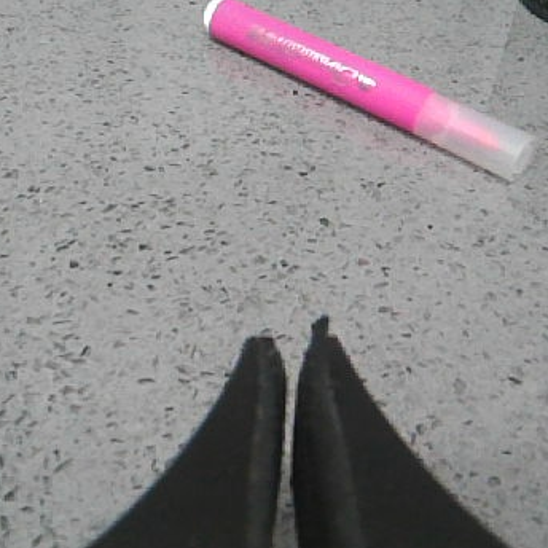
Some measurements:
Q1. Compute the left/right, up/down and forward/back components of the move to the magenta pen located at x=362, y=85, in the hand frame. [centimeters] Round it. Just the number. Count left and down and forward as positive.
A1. [-2, -1, +16]

